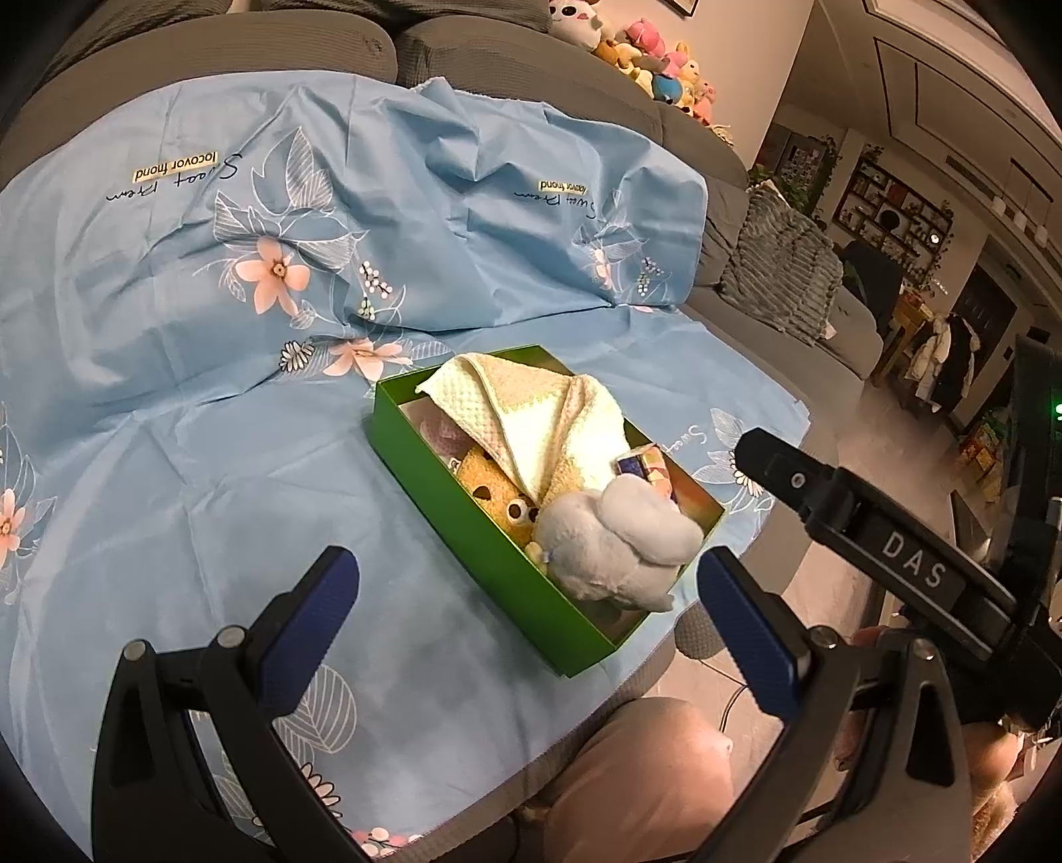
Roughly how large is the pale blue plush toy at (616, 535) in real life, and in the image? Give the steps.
Real size: about 8.7 cm
Edges: (586, 599), (644, 480)
Apparent size = sqrt((644 - 586)^2 + (599 - 480)^2) = 132 px
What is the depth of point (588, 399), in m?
0.345
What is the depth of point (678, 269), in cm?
73.2
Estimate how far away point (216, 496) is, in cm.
28.9
